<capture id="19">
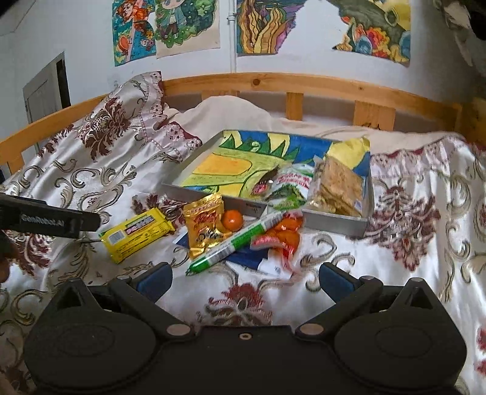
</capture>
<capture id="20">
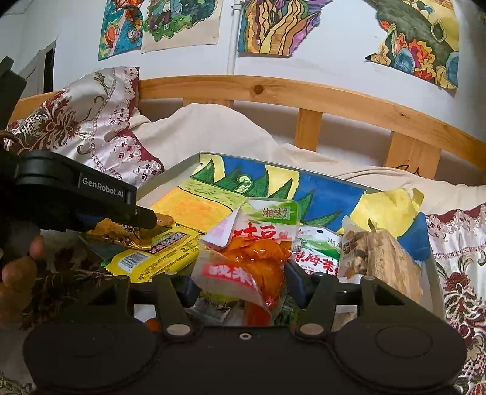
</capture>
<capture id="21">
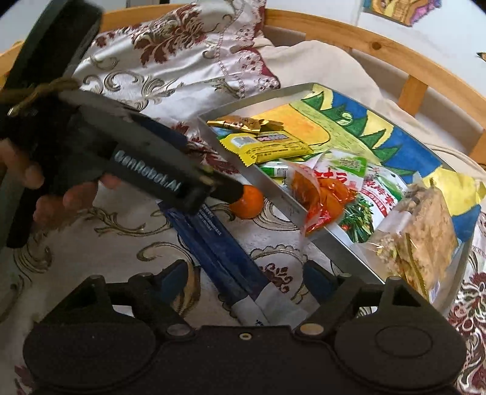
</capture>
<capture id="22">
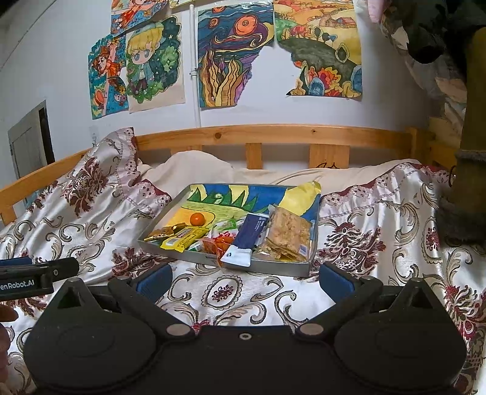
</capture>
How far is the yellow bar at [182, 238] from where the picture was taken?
42.3 cm
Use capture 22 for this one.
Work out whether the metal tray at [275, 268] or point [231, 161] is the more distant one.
Point [231, 161]
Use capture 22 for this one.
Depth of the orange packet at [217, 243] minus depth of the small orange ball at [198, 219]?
-13.0 cm
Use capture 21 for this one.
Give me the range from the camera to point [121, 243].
17.3 cm
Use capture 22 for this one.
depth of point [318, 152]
61.4 cm
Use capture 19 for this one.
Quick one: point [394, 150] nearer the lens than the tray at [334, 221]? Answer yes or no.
No
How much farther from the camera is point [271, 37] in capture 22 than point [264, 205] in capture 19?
22.4 cm
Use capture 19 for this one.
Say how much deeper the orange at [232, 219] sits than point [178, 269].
5.8 cm
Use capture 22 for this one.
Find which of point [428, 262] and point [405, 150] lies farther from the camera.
Point [405, 150]
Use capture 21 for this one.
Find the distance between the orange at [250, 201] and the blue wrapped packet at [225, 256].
5.9 cm
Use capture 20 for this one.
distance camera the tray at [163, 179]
31.8 cm
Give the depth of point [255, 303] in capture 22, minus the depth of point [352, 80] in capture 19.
-17.7 cm
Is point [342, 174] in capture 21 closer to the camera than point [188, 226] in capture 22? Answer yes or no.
Yes
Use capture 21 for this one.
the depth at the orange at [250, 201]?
21.2 cm
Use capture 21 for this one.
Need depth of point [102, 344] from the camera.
4.2 cm
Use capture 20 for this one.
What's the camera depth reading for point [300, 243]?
21.2 cm
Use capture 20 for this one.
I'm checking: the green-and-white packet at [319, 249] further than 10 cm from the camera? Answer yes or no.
Yes
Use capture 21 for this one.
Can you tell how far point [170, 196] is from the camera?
10.2 cm
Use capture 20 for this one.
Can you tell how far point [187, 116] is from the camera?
39.6 cm
